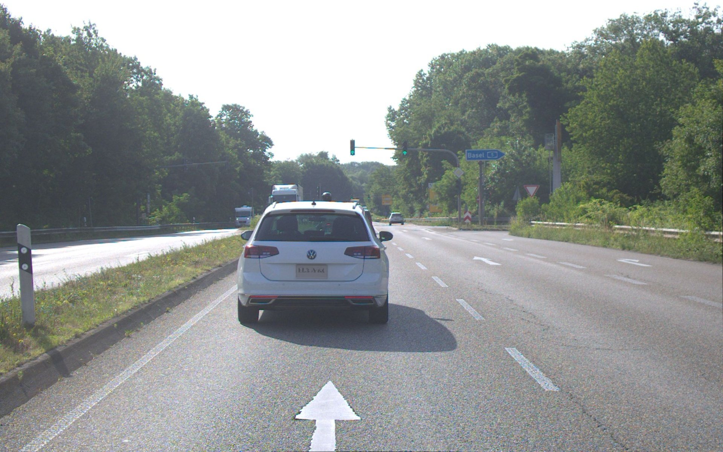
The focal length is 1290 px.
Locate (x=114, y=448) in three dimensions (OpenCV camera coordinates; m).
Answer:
(-1.49, 1.38, 7.86)

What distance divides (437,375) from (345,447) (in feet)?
11.1

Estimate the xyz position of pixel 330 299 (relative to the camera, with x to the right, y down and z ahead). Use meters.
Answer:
(-0.31, 0.83, 13.76)

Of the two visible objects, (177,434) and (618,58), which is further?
(618,58)

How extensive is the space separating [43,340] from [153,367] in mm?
1201

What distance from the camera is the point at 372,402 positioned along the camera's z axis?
964cm

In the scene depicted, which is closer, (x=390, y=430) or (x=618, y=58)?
(x=390, y=430)

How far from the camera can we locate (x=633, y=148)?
7438 centimetres

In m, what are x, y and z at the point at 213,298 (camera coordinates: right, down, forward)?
(-2.14, 1.13, 18.91)

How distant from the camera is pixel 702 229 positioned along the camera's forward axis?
36.0 meters

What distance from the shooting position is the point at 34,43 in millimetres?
76104

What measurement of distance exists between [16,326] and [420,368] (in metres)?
4.00

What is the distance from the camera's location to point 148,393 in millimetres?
10136

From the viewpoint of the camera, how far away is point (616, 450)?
786 cm

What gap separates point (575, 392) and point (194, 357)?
12.6 feet

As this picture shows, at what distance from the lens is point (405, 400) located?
32.4ft

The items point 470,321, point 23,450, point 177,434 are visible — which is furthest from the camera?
point 470,321

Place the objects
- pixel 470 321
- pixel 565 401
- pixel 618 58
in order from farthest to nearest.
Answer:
pixel 618 58, pixel 470 321, pixel 565 401

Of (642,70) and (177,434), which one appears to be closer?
(177,434)

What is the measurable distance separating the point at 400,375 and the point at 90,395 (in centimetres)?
270

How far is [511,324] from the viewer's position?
51.3 feet

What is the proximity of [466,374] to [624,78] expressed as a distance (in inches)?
2623

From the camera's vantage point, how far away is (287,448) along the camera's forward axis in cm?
793
